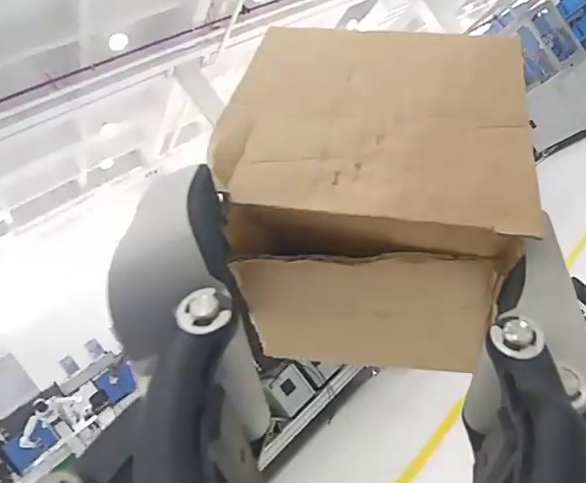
Q: Can you tell me whether the point at <111, 28> or the point at <303, 228> is closer to the camera? Answer in a sentence.
A: Checking the point at <111, 28> against the point at <303, 228>, the one with less depth is the point at <303, 228>.
Q: Along the viewing direction, how far away is the point at <144, 346>? Answer in a sentence.
A: In this image, the depth of the point at <144, 346> is roughly 9.4 centimetres.
Q: Relative to the camera, is the point at <317, 156> nearer than the point at <330, 467>?
A: Yes
Q: Quick one: depth of the point at <504, 79>? Tell me briefly.
A: The point at <504, 79> is at a depth of 12.7 centimetres.
